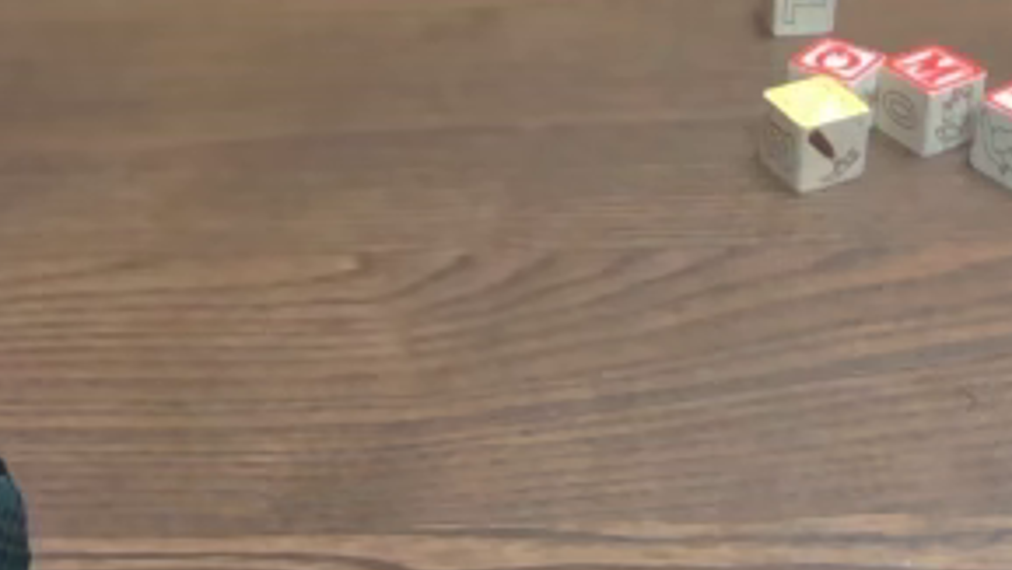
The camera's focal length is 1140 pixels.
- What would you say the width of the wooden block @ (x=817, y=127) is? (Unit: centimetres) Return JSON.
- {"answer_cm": 3.9}
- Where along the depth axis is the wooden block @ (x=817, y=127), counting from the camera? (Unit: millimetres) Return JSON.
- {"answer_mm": 415}
